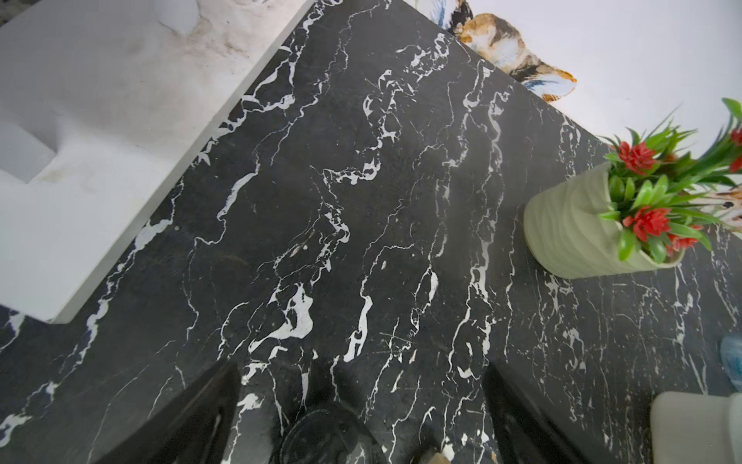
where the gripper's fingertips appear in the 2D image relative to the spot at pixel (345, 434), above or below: above
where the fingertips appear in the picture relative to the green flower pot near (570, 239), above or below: below
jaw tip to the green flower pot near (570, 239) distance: 25.9 cm
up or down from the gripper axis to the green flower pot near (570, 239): down
